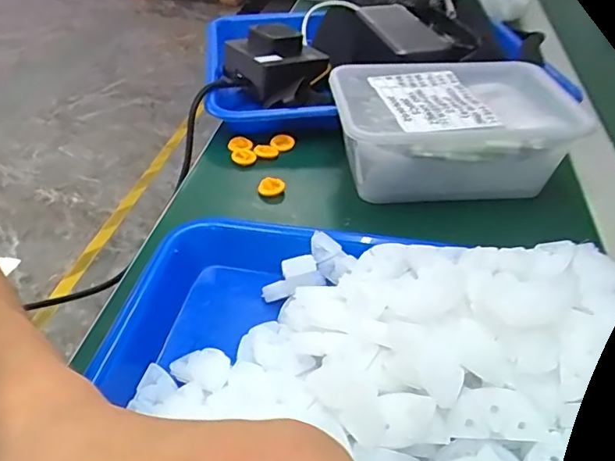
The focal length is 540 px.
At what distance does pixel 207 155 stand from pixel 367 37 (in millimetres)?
211

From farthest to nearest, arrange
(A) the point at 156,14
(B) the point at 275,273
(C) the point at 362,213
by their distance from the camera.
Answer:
(A) the point at 156,14
(C) the point at 362,213
(B) the point at 275,273

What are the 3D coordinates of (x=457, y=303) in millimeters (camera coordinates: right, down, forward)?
(65, 32, 237)

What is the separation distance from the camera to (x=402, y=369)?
22.3 cm

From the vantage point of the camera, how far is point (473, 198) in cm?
39.7

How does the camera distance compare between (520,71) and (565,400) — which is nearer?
(565,400)

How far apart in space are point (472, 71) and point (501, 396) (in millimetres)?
295

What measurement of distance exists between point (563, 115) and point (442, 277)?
0.201 metres

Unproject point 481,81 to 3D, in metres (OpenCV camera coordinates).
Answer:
(0.137, -0.117, 0.430)

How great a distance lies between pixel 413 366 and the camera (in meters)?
0.222

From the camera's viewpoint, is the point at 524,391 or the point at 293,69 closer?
the point at 524,391

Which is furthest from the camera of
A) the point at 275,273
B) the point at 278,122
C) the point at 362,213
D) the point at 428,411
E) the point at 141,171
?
the point at 141,171

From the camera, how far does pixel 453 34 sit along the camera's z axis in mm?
565

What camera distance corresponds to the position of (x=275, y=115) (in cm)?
44.5

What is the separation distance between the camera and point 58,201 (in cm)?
151.2

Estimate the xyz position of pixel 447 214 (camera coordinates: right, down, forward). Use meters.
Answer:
(0.104, -0.012, 0.403)

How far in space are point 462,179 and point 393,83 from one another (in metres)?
0.095

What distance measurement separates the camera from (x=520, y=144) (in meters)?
0.365

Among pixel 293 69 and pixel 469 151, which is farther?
pixel 293 69

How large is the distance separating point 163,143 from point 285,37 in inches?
52.15

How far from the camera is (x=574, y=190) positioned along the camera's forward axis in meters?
0.398

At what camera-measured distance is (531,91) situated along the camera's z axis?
412 millimetres

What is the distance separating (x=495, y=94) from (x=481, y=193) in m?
0.081
